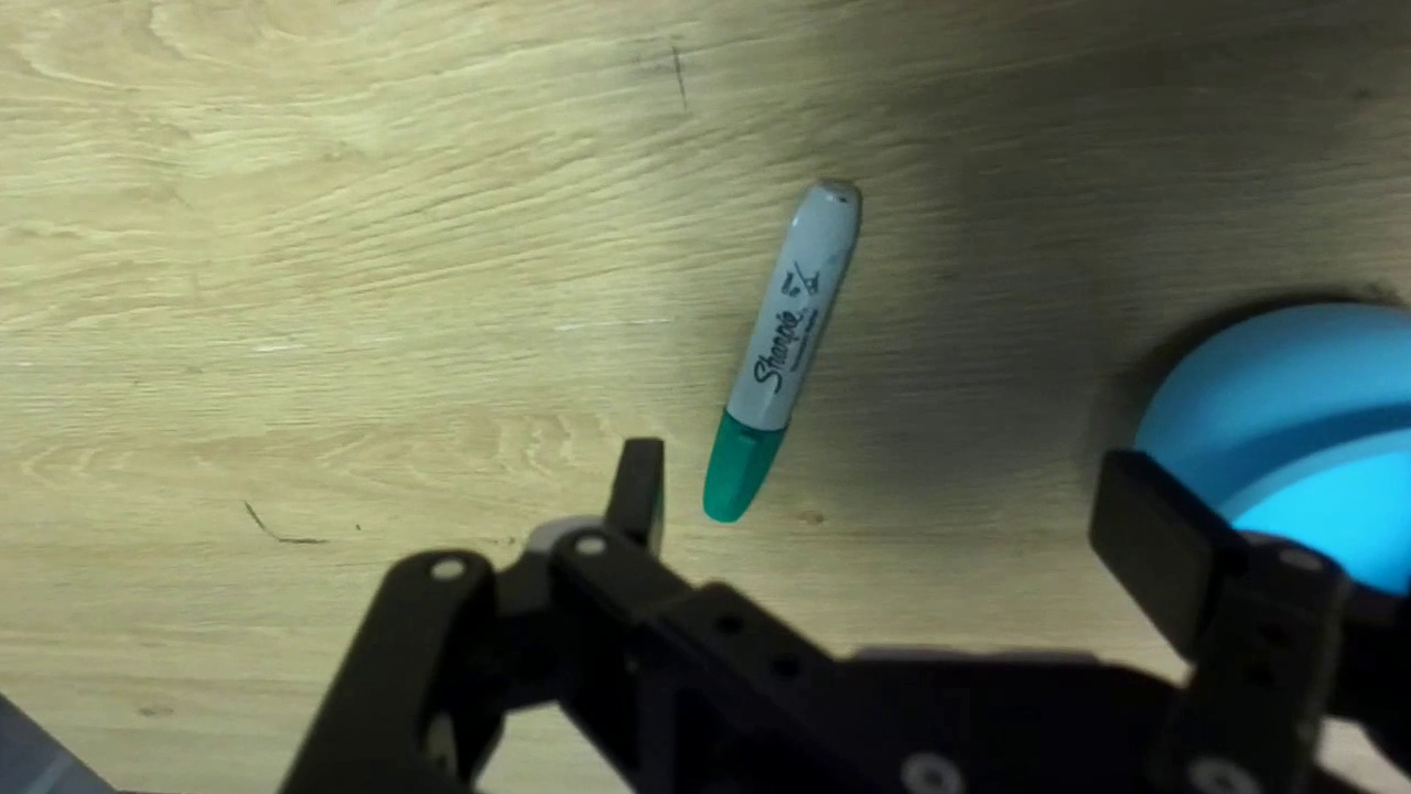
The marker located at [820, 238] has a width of 20 mm.
